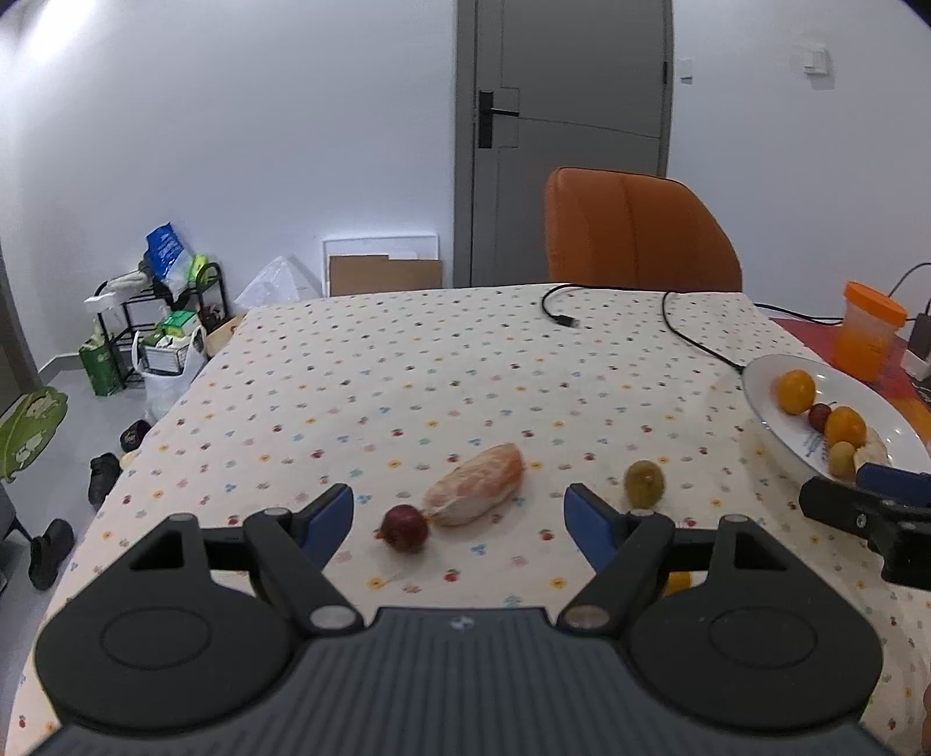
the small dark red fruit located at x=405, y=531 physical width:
2.4 cm.
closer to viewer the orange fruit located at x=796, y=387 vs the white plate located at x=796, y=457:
The white plate.
